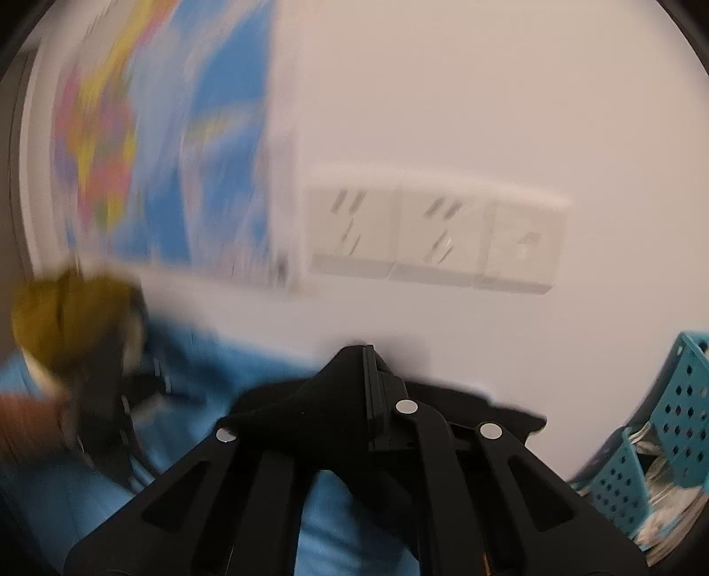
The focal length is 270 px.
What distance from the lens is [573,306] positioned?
0.258m

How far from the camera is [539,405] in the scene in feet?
1.052

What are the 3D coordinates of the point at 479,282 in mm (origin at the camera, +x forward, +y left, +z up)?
(282, -135, 4)

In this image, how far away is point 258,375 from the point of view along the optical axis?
0.346 metres

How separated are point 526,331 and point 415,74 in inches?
12.30

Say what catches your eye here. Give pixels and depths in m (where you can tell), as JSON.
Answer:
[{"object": "teal perforated basket", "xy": [665, 421]}, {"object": "coloured map", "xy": [151, 146], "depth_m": 0.300}]

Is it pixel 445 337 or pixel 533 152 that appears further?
pixel 445 337

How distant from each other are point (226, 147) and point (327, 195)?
0.482 ft

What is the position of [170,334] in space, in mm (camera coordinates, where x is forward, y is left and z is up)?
(420, 342, -89)

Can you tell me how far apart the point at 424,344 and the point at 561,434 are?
33.5cm

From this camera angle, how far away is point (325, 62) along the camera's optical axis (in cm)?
21.7

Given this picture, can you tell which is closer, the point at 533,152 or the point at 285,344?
the point at 533,152

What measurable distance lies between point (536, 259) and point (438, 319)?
135 mm

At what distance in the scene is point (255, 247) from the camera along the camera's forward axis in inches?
13.04

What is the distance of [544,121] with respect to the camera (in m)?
0.191

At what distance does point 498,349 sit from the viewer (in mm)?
307

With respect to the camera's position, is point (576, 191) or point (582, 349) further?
point (582, 349)

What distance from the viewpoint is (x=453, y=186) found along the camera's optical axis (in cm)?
25.0
